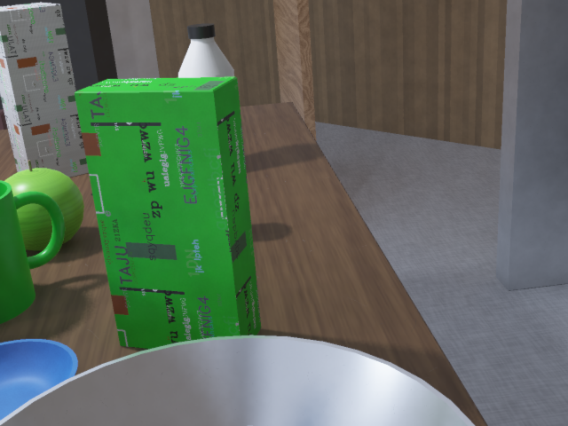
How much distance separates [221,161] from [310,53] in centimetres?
161.3

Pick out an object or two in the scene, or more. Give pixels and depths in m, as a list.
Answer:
- box [40, 90]: 0.812 m

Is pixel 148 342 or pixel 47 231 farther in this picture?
pixel 47 231

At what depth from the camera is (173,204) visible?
43.0 centimetres

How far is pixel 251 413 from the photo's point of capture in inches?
15.36

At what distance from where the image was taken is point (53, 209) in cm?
57.0

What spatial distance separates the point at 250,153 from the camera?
0.902m

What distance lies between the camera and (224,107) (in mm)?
411

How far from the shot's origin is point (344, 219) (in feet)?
2.197

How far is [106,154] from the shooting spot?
1.412 ft

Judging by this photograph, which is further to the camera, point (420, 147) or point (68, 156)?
point (420, 147)

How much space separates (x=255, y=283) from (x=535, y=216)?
4.472 ft

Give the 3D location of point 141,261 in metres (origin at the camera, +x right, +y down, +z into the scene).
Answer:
(-0.091, 0.031, 0.453)

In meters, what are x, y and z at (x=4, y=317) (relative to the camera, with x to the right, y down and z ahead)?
(-0.208, 0.078, 0.528)

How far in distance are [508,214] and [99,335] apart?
4.519ft

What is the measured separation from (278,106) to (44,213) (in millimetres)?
591

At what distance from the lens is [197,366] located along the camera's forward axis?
0.394m

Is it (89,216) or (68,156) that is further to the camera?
(68,156)
